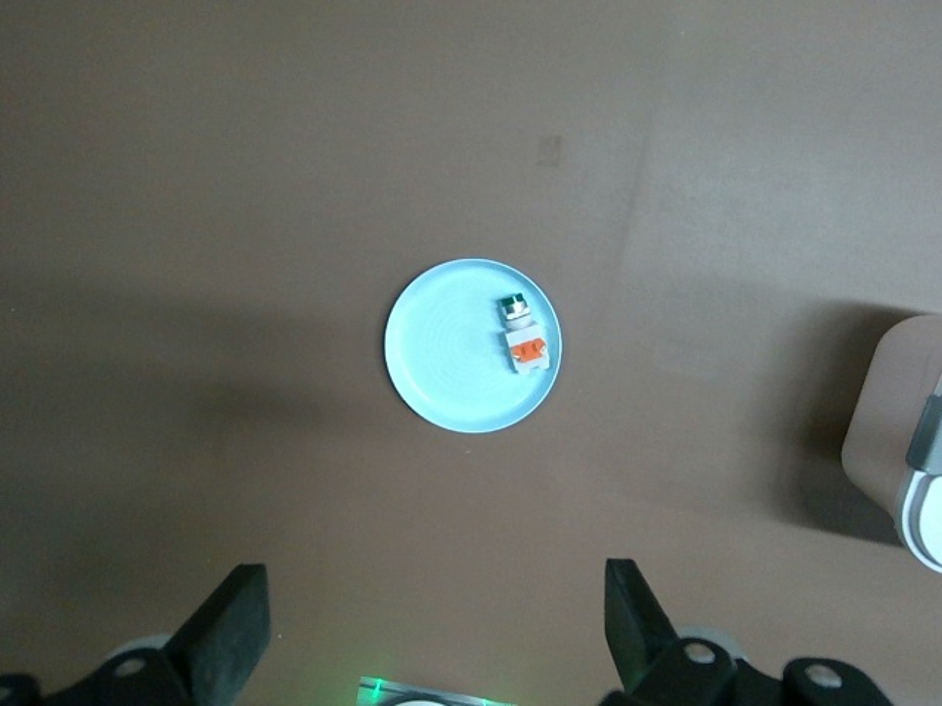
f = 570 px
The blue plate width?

18.4 centimeters

